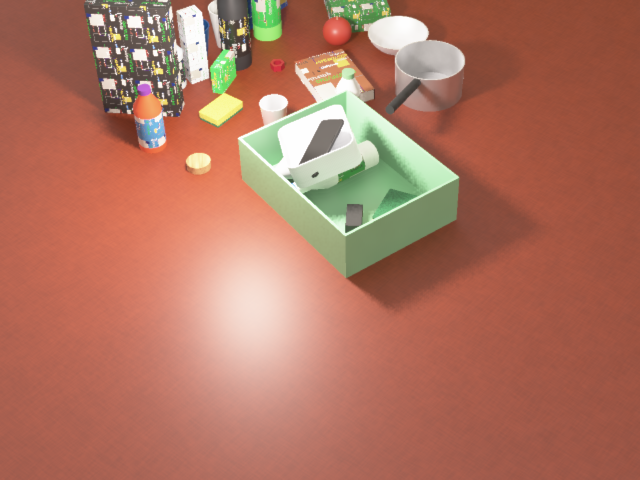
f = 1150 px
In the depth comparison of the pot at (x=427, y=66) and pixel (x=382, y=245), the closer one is pixel (x=382, y=245).
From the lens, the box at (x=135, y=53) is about 2.7 metres away.
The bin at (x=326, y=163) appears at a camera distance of 2.4 metres.
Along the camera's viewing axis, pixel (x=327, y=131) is 2.5 metres out.
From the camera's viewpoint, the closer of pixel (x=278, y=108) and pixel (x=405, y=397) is pixel (x=405, y=397).
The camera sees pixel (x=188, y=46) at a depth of 2.8 metres.
